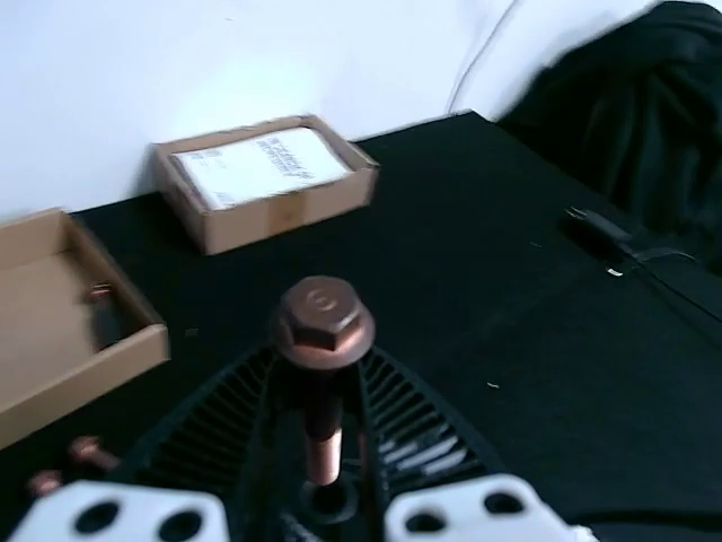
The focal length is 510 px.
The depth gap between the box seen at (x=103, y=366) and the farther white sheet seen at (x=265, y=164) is 17.2 cm.
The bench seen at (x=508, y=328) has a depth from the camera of 46.5 cm.
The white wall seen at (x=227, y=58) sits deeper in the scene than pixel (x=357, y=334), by 35.3 cm.
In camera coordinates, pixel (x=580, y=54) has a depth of 73.5 cm.
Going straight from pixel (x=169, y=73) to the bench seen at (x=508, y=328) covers 37.5 cm.
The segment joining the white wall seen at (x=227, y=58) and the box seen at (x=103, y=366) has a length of 29.1 cm.
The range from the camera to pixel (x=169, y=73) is 44.5 cm.
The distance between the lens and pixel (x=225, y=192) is 47.1 cm.
